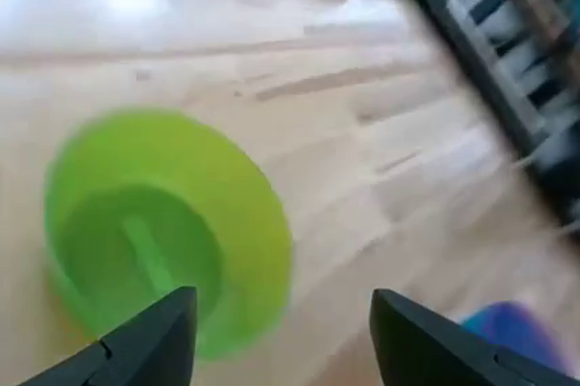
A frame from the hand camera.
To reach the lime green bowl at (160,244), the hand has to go left.
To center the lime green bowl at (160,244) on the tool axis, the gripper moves 0.060 m to the left and 0.030 m down.
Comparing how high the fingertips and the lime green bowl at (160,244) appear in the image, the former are lower.
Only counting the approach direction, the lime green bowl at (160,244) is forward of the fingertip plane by 0.123 m.
